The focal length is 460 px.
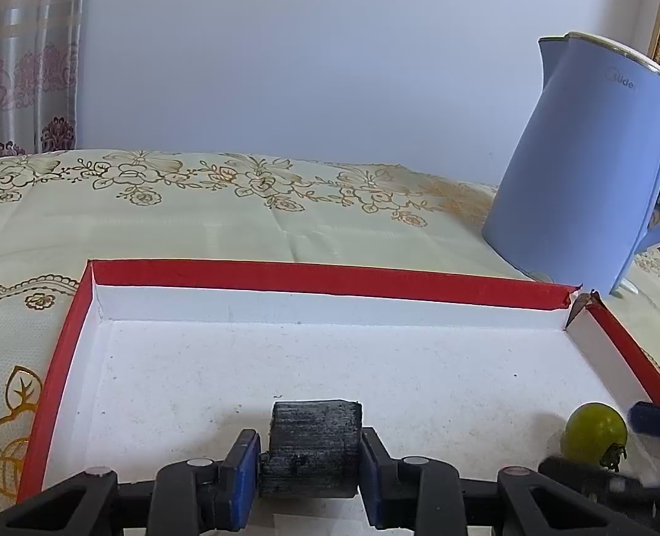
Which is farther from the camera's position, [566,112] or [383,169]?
[383,169]

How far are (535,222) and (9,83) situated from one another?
1064 millimetres

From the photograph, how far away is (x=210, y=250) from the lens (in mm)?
307

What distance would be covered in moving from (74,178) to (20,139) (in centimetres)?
78.9

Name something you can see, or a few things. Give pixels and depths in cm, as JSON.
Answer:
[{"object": "shallow red-edged tray", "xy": [311, 275], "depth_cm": 24.5}, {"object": "blue kettle", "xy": [595, 164], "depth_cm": 34.7}, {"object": "dark ribbed block", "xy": [311, 448], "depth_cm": 13.2}]

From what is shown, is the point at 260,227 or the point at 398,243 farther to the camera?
the point at 398,243

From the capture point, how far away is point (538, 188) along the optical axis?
0.383 m

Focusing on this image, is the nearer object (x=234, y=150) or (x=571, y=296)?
(x=571, y=296)

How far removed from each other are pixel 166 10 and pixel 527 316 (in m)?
1.010

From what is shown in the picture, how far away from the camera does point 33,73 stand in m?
0.883

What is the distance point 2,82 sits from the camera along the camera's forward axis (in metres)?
0.789

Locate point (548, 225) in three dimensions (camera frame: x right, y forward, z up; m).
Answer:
(0.194, 0.382, 0.042)

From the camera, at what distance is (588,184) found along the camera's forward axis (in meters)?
0.355

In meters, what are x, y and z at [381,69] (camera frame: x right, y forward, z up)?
(0.112, 0.929, 0.427)

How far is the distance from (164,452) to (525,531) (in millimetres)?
143

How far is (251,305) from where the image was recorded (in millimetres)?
240

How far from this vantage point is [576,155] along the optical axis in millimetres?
354

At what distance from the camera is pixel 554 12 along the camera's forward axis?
0.772 m
